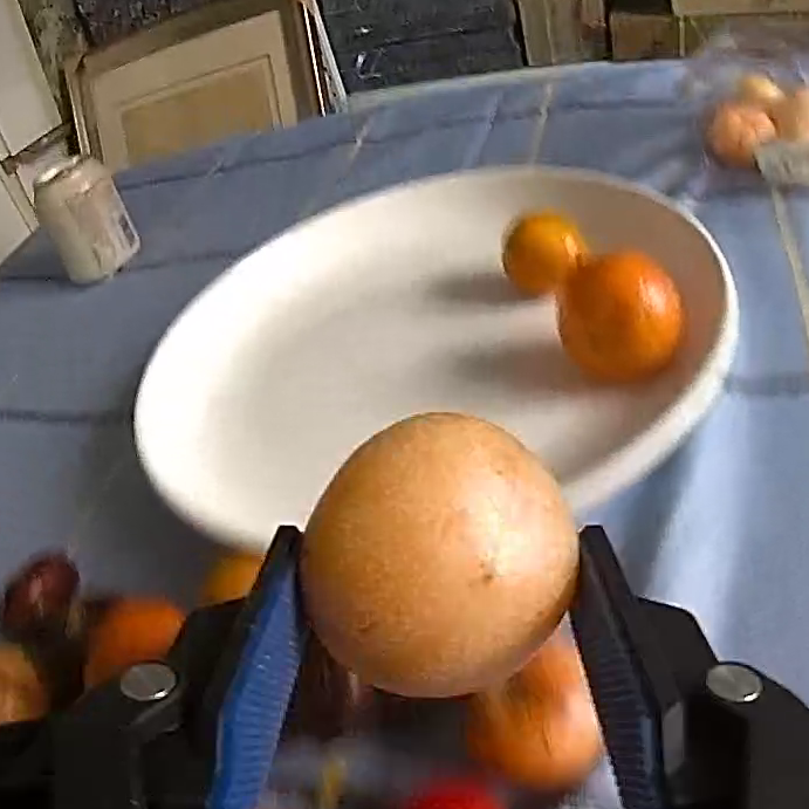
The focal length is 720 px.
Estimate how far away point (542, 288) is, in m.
0.33
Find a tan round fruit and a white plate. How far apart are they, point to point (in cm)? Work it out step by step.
Tan round fruit: pixel (438, 561), depth ≈ 10.2 cm
White plate: pixel (379, 313), depth ≈ 36.3 cm
Gap across the image ≈ 6.3 cm
Depth gap = 36.3 - 10.2 = 26.1 cm
Straight-line distance = √(gap across the image² + depth gap²) = √(6.3² + 26.1²) = 26.8 cm
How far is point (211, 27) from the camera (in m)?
1.32
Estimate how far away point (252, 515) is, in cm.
25.3
